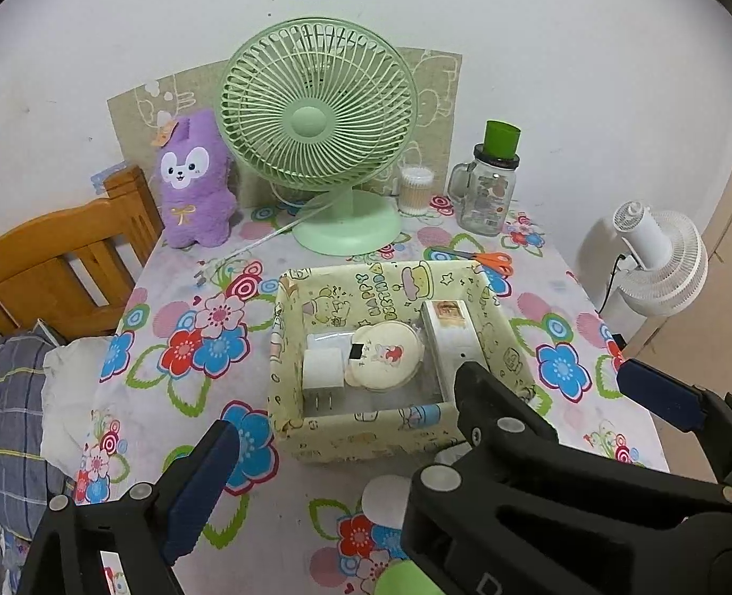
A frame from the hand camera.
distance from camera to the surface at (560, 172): 58.8 cm
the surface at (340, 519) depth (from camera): 23.0 cm
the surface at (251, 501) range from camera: 23.6 cm
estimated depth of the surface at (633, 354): 107.1 cm
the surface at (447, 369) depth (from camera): 27.0 cm
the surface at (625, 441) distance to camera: 26.3 cm
